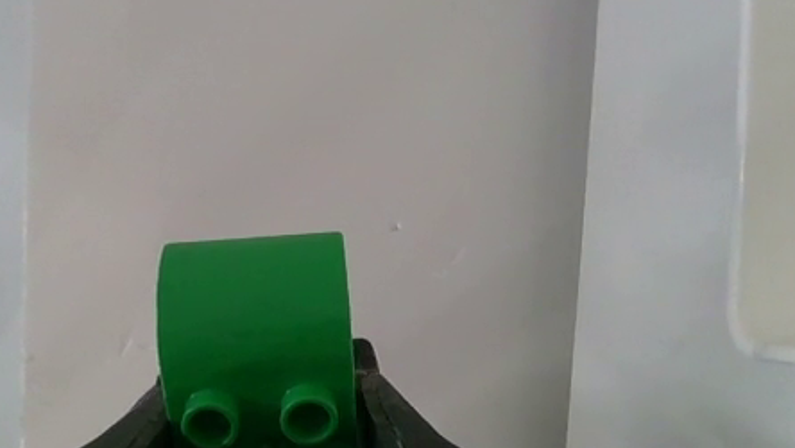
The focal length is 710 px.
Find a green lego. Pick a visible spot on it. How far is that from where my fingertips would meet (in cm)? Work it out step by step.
Where the fingertips would meet: at (277, 389), depth: about 14.9 cm
Green lego: at (253, 310), depth: about 11.3 cm
Ahead = object depth - fingertip depth = 11.3 - 14.9 = -3.6 cm
Right of the fingertips: about -0.3 cm
Down from the fingertips: about -1.7 cm
Straight-line distance = sqrt(ahead^2 + right^2 + down^2) = sqrt((-3.6)^2 + (-0.3)^2 + (-1.7)^2) = 4.0 cm
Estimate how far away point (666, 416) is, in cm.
46.0
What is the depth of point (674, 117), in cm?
46.6
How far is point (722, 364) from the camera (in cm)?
39.5
